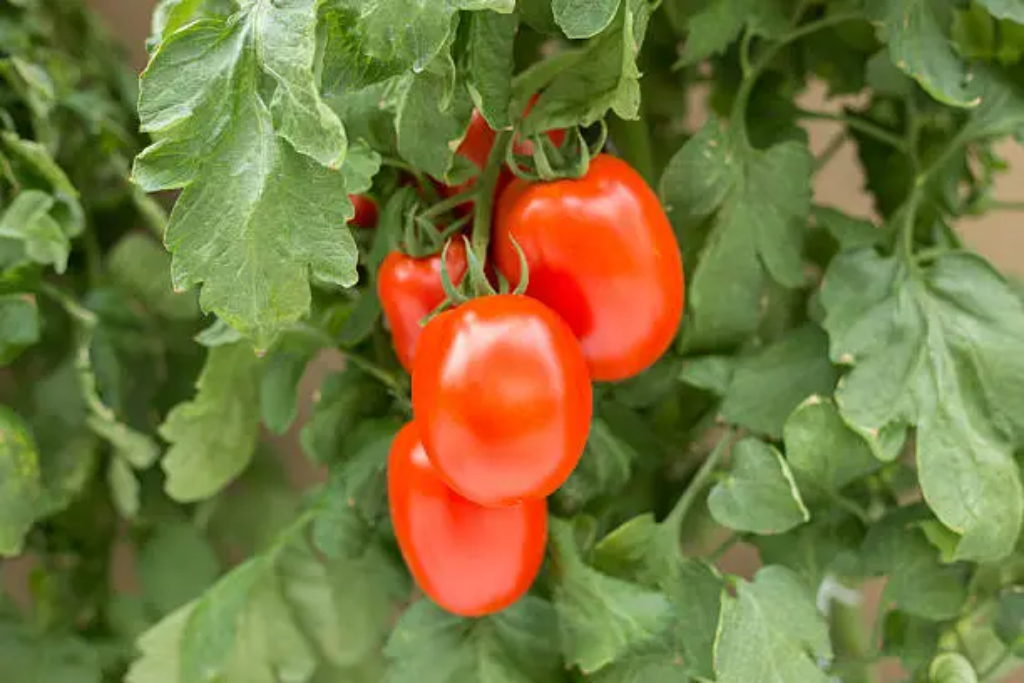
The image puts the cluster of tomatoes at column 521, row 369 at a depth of 44.4 centimeters.
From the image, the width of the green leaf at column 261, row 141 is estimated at 5.6 centimeters.
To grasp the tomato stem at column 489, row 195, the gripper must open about 0.5 centimeters.
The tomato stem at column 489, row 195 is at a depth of 49.1 centimeters.
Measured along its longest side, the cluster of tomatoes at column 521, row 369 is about 14.2 centimeters.
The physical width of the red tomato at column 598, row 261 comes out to 6.3 centimeters.
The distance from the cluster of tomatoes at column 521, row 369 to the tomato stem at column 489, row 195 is 7.2 centimeters.
